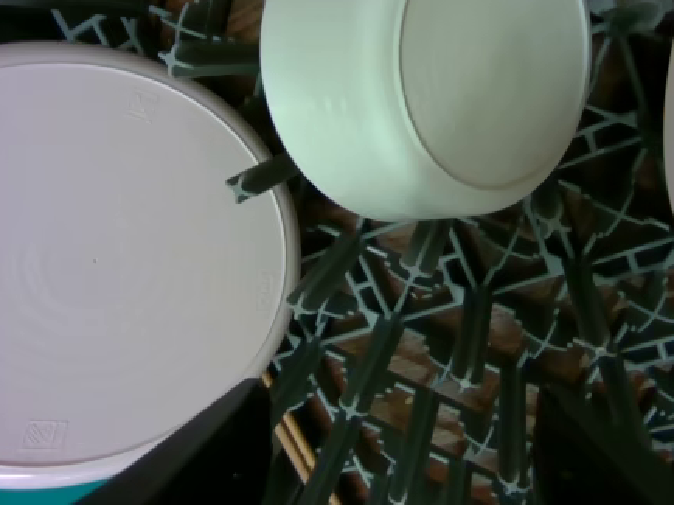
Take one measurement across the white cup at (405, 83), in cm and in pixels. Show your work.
Real size ≈ 10.9 cm
Edges: (263, 83), (587, 83)
Size in pixels = 587 - 263 = 324 px
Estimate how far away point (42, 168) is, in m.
0.186
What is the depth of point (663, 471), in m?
0.061
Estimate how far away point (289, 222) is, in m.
0.237
